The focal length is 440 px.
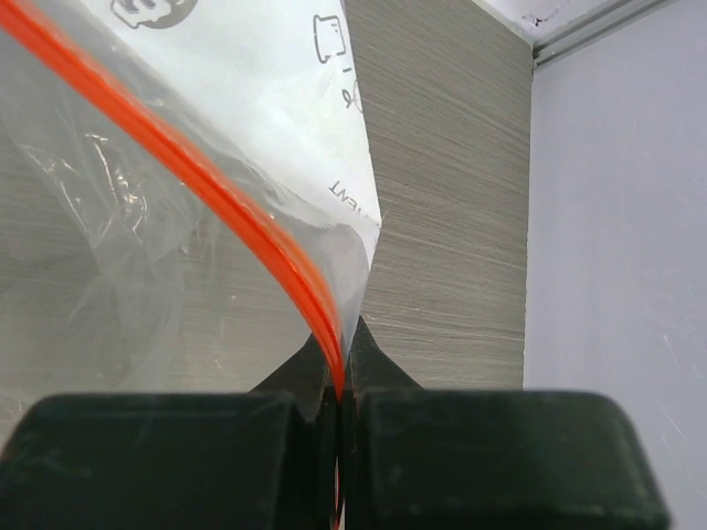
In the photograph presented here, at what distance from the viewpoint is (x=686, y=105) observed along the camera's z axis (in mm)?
485

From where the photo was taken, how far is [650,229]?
49.3 cm

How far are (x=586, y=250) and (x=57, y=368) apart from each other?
0.57 meters

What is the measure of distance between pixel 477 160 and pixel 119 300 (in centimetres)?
41.3

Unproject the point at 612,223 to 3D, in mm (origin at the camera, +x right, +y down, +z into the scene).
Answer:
(325, -57, 528)

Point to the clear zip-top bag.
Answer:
[133,254]

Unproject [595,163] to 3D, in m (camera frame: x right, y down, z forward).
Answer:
(0.323, -0.138, 0.559)

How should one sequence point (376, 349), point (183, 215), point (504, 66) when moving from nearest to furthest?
point (376, 349) < point (183, 215) < point (504, 66)

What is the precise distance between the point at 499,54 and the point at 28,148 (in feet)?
1.77

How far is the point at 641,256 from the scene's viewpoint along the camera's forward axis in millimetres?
496

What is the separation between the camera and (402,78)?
1.513ft

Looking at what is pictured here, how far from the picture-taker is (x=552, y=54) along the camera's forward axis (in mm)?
636

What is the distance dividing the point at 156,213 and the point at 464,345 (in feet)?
1.10

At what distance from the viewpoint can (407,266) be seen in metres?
0.44

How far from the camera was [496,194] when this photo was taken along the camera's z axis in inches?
20.98

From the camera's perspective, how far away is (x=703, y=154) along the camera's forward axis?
18.25 inches

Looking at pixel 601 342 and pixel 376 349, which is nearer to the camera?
pixel 376 349
